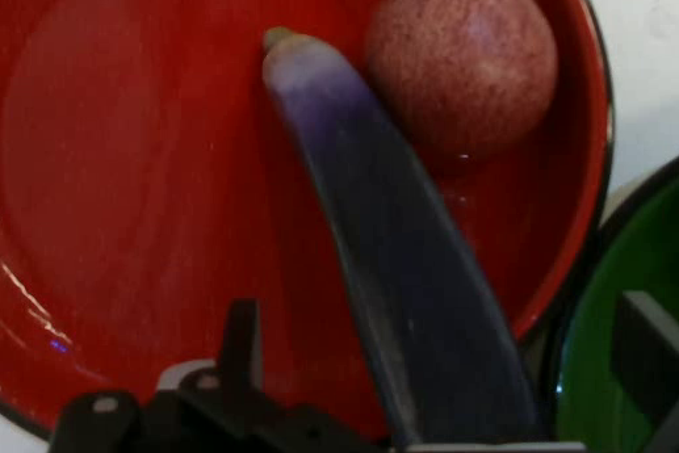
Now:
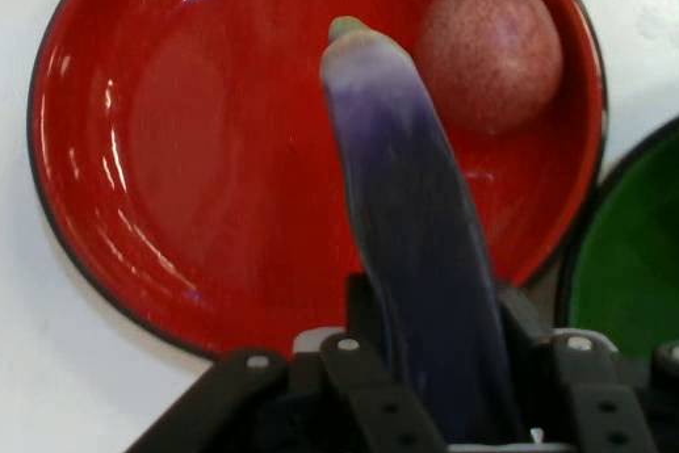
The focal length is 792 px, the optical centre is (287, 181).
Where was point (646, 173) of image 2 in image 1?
[662, 217]
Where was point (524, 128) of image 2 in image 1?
[509, 150]
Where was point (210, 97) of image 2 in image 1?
[109, 94]
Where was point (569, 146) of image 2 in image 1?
[565, 177]
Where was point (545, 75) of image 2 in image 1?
[542, 87]
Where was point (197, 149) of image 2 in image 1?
[89, 161]
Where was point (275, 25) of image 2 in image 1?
[196, 2]
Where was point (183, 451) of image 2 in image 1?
on the gripper
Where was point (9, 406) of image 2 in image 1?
out of view
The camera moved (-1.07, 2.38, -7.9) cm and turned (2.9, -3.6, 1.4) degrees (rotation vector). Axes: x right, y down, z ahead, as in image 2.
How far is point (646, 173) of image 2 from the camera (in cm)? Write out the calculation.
Match in image 1: (662, 217)
Lens distortion: small
Without the rotation = (662, 217) rotated by (-2.9, 3.6, -1.4) degrees = (728, 249)
Parallax in x = 728 - 646 = 82 px
Pixels from centre = 728 - 287 = 441 px
Depth = (focal length * move right - pixels from centre * move ahead) / parallax = (792 * (-1.07) - 441 * (-7.9)) / 82 = (-847.44 - (-3483.9)) / 82 = 2636.46 / 82 = 32.2 cm
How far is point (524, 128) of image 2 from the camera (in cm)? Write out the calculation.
Match in image 1: (509, 150)
Lens distortion: small
Without the rotation = (509, 150) rotated by (-2.9, 3.6, -1.4) degrees = (563, 184)
Parallax in y = 184 - 128 = 56 px
Pixels from centre = 184 - 181 = 3 px
Depth = (focal length * move down - pixels from centre * move ahead) / parallax = (792 * 2.38 - 3 * (-7.9)) / 56 = (1884.96 - (-23.7)) / 56 = 1908.66 / 56 = 34.1 cm
